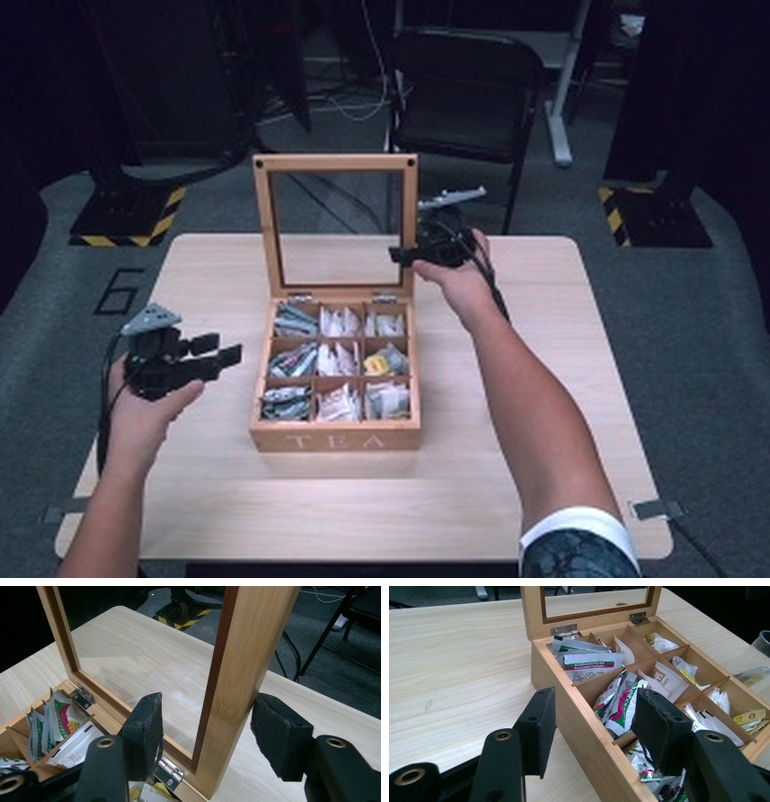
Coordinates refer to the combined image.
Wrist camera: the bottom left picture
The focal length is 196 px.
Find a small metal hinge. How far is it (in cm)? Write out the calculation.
Position in the image: (168, 772)
Endpoints: (161, 781), (175, 765)
Size in the image = √((175 - 161)² + (781 - 765)²) = 21 px
True size ≈ 1.9 cm
Distance = focal length · true size / size in the image = 196 · 1.9 / 21 = 17.7 cm
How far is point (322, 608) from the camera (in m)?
1.408
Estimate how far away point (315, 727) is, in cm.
25.7
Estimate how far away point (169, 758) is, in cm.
16.8
